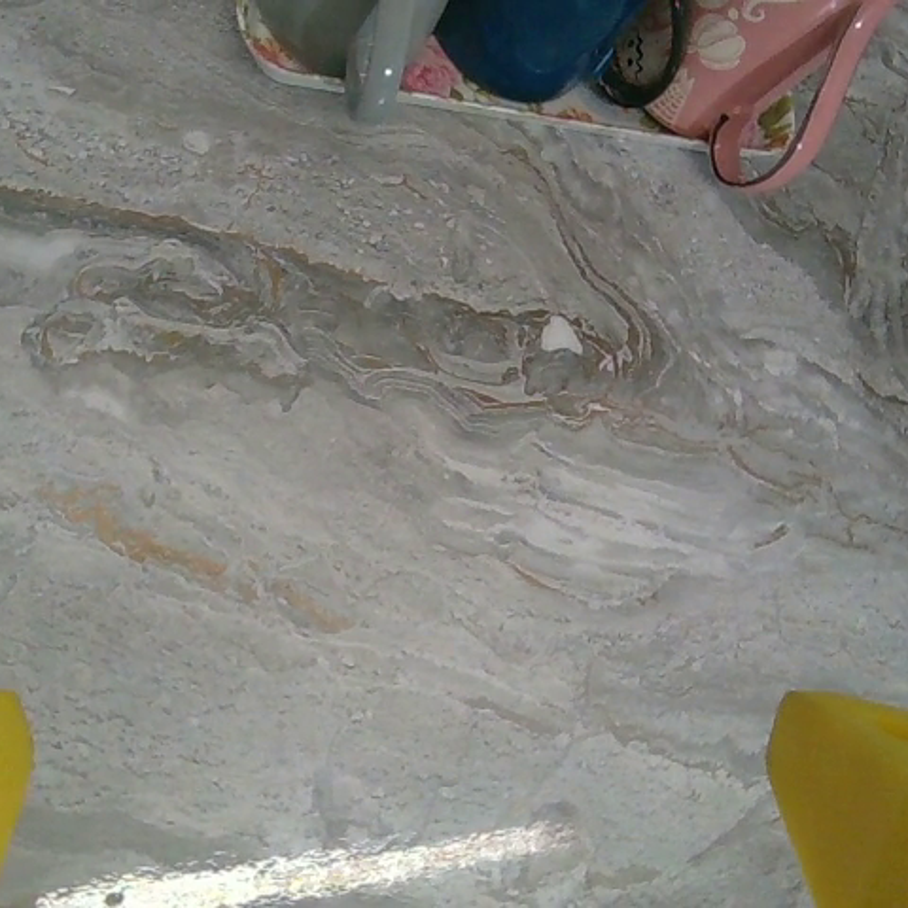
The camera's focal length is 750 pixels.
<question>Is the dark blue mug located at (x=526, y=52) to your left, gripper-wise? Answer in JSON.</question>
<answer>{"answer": false}</answer>
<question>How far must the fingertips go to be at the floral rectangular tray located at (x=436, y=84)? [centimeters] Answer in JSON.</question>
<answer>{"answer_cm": 32.4}</answer>
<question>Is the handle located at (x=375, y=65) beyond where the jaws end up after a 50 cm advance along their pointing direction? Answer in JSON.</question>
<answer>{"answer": false}</answer>
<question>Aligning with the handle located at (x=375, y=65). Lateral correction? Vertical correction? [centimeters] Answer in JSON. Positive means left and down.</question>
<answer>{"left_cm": 0.9, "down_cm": -8.5}</answer>
